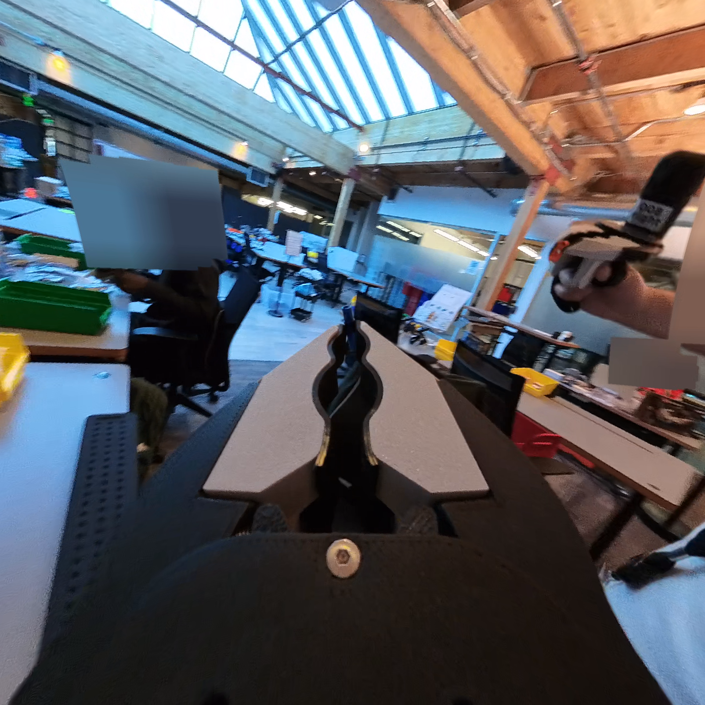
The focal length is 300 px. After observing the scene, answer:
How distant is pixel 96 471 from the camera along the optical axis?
58.2 cm

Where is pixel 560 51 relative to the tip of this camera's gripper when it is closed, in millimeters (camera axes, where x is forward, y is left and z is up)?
(2575, -1919, 2757)

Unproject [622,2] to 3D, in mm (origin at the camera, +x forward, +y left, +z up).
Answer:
(2137, -1954, 2532)

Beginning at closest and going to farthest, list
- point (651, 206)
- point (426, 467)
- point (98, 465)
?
1. point (426, 467)
2. point (651, 206)
3. point (98, 465)

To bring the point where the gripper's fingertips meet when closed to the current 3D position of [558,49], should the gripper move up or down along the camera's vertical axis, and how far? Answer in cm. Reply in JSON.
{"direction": "up", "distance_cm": 276.0}

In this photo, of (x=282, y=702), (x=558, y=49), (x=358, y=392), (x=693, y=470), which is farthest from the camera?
(x=558, y=49)

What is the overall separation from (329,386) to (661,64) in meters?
3.954

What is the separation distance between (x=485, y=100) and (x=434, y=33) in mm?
857

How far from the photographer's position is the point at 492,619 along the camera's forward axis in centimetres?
4.3

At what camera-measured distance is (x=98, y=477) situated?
57.2 cm

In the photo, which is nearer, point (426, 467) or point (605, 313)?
point (426, 467)

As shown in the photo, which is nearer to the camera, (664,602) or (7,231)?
(664,602)

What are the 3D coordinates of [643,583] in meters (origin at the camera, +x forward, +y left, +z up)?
(0.299, -0.295, -0.234)

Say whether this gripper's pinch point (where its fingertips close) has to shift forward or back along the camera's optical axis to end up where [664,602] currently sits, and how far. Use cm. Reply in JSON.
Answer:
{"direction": "forward", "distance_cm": 12.2}

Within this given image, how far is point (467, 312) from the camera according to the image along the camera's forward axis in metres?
3.865

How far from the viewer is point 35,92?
493.9 cm

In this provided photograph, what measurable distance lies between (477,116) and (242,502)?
4107 millimetres

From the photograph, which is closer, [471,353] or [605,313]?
[605,313]

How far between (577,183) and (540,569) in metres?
5.956

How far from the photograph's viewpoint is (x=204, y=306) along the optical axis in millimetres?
1413

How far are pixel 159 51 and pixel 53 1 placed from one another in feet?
3.925

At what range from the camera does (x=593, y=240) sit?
0.318 m

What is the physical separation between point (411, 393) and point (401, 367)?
0.014 meters

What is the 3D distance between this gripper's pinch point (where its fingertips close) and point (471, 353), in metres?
1.326

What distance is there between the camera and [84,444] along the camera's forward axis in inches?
24.69

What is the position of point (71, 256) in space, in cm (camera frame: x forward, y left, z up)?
(152.9, 145.3, 49.8)

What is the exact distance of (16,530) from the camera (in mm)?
472
